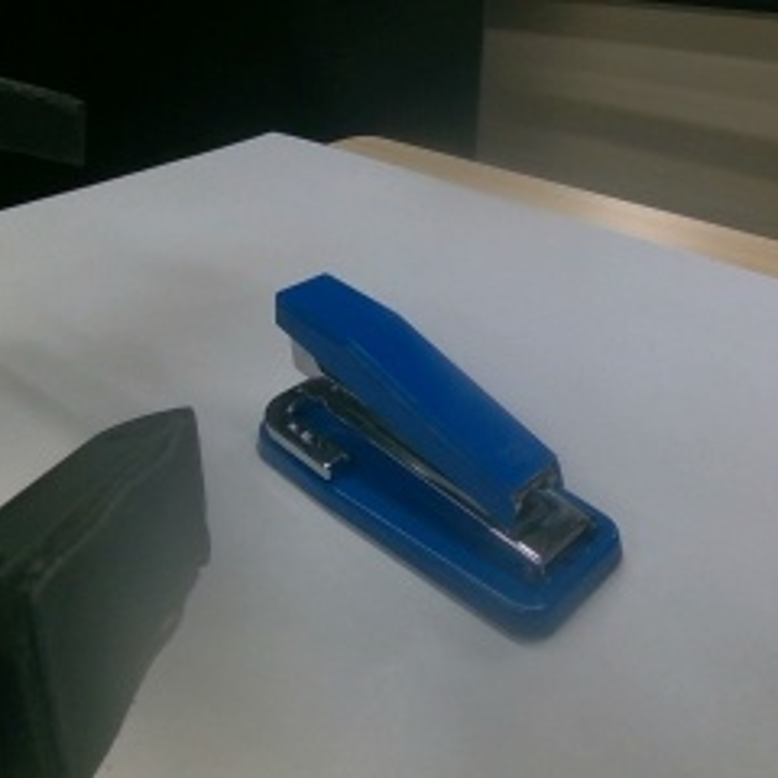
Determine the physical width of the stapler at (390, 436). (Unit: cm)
5.9 cm

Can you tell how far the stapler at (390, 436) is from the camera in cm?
23.0 cm

